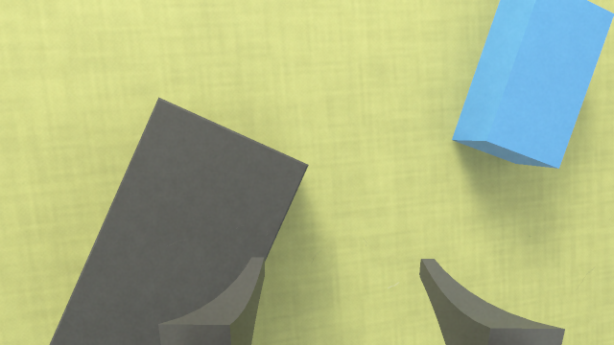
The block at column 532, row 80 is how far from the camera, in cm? The depth is 19 cm.
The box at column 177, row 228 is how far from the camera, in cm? The depth is 15 cm.
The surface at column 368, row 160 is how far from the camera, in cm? The depth is 21 cm.
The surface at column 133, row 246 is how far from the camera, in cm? The depth is 15 cm.
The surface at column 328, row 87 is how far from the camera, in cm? The depth is 21 cm.
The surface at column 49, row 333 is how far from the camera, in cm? The depth is 19 cm.
